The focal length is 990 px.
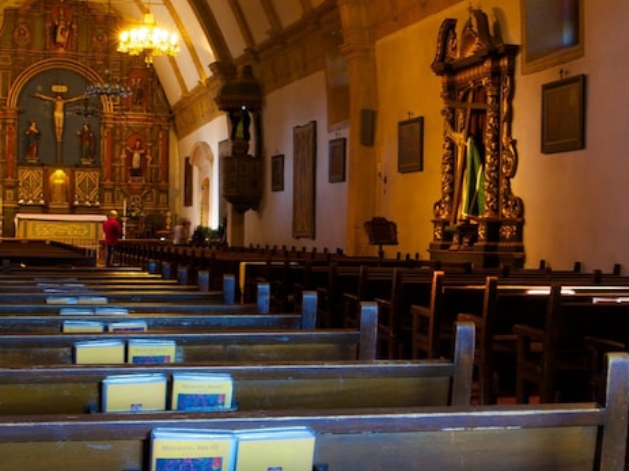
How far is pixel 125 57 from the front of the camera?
3227 cm

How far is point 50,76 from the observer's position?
31667 millimetres

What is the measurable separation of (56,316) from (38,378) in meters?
1.64

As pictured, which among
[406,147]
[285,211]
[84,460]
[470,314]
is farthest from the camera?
[285,211]

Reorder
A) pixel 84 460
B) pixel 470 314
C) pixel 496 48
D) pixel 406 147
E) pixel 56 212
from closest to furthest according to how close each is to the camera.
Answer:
pixel 84 460 < pixel 470 314 < pixel 496 48 < pixel 406 147 < pixel 56 212

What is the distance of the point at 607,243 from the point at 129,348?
24.5 feet

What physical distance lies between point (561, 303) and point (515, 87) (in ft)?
23.6

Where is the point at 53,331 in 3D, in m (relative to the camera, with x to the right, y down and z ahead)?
(-0.92, 0.34, 3.52)

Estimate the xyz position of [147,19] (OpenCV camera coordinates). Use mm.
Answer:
(-3557, -4605, 21026)

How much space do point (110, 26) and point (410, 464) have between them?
31364mm

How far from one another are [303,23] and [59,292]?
1389cm

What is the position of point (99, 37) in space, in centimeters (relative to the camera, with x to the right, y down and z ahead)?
(-687, -636, 3169)

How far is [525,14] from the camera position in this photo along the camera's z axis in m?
10.9

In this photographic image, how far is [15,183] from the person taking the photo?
31.2 meters

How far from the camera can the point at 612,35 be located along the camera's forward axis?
9.62 m

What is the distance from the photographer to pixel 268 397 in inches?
97.2

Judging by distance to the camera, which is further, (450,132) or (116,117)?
(116,117)

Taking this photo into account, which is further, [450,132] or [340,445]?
[450,132]

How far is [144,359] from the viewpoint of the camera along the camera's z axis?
3.01 metres

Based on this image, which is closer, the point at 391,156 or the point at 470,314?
the point at 470,314

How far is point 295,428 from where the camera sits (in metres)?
1.71

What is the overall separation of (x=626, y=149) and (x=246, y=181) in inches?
557

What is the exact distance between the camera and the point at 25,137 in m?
31.4
